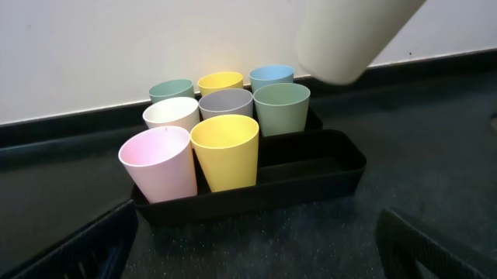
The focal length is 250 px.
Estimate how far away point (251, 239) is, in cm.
26.4
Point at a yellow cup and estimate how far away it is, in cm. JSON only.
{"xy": [226, 151], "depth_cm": 25.1}
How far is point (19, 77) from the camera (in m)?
0.490
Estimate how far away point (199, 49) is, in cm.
50.5
